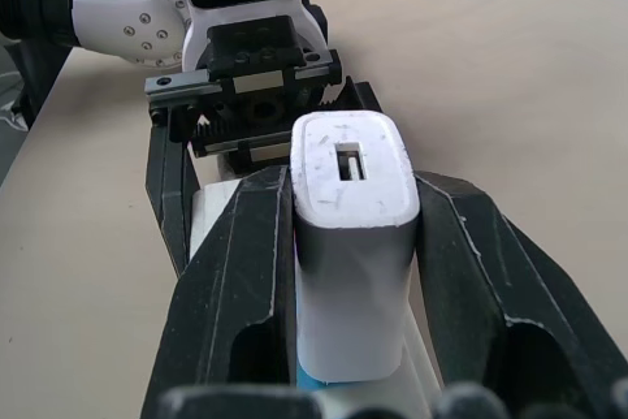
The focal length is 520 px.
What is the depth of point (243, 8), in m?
0.194
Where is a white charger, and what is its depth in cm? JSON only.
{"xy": [350, 214], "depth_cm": 8.8}
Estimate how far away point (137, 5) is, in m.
0.279
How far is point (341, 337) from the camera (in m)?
0.104
